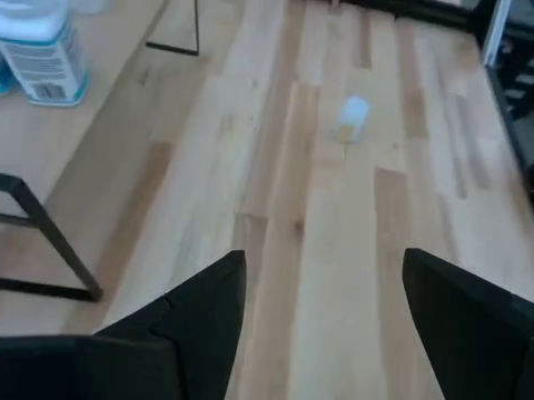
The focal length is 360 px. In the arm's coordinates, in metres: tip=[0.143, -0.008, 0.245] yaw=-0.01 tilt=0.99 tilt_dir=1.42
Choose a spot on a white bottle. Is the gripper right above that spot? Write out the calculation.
White bottle: pixel (35, 32)
Spot straight below the gripper: (246, 394)
Gap right in the image ~ -0.164 m
Gap up in the image ~ 0.169 m
Image right, in the arm's axes = (cos(yaw), sin(yaw)) = (cos(-0.01), sin(-0.01)) = (1.000, -0.010)
Image up, in the arm's axes = (-sin(yaw), cos(yaw)) = (0.010, 1.000)
Move = gap right * image right + gap up * image up = -0.164 * (1.000, -0.010) + 0.169 * (0.010, 1.000) = (-0.162, 0.171) m
Target = tip + move = (0.143, -0.008) + (-0.162, 0.171) = (-0.019, 0.163) m
Distance to move = sqrt((-0.162)**2 + 0.171**2) = 0.236 m
Lined up (within 0.02 m)? 0.236 >= 0.02, so no
